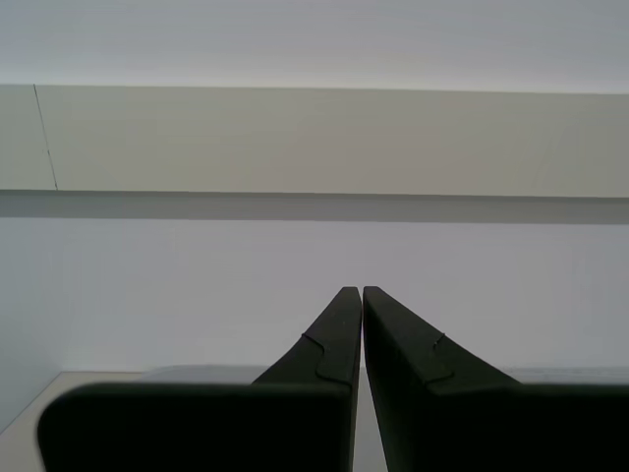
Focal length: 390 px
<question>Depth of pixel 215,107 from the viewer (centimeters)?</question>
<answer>Approximately 36.4cm.</answer>
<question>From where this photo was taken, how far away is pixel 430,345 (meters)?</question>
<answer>Approximately 0.069m.</answer>
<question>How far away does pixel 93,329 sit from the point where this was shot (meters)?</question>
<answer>Approximately 0.502m.</answer>
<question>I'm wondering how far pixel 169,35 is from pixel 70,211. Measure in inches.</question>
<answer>Approximately 9.3in.</answer>
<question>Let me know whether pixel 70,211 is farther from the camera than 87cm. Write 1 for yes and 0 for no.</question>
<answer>0</answer>
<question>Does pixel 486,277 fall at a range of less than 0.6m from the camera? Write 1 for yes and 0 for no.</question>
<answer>1</answer>
